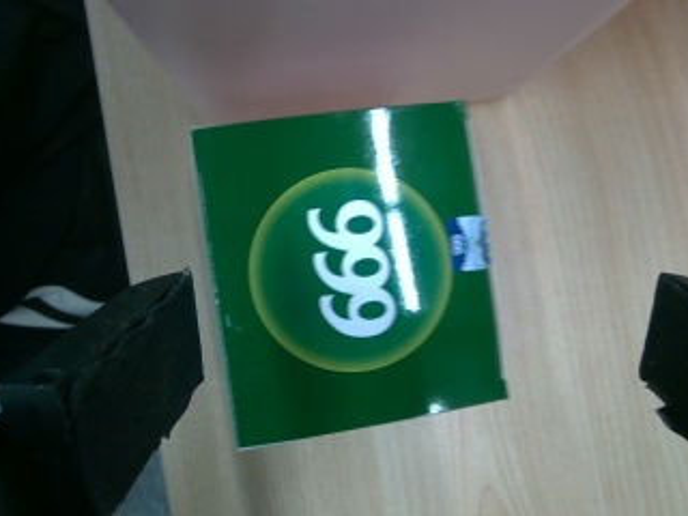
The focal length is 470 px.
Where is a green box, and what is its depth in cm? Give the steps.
Pixel: (345, 222)
Endpoints: (328, 114), (374, 423)
Span in the image = √((374 - 328)² + (423 - 114)²) = 312 px
Physical span ≈ 8.4 cm
Depth = focal length × physical span / span in the image = 470 × 8.4 / 312 = 12.7 cm
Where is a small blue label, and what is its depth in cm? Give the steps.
Pixel: (465, 226)
Endpoints: (465, 218), (470, 269)
Span in the image = √((470 - 465)² + (269 - 218)²) = 51 px
Physical span ≈ 1.4 cm
Depth = focal length × physical span / span in the image = 470 × 1.4 / 51 = 12.9 cm
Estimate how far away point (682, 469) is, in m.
0.229
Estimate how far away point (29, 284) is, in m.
0.294
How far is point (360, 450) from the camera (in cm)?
20.7
